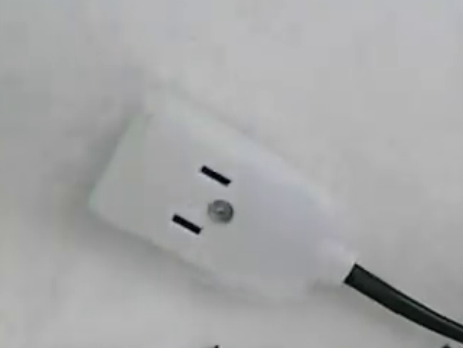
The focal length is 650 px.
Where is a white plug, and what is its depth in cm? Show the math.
Location: (188, 184)
Endpoints: (116, 145), (350, 268)
Size in pixels = sqrt((350 - 116)^2 + (268 - 145)^2) = 264 px
True size ≈ 5.3 cm
Depth = focal length * true size / size in pixels = 650 * 5.3 / 264 = 13.0 cm
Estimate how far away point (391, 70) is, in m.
0.128
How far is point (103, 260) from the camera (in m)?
0.144
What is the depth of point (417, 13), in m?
0.123
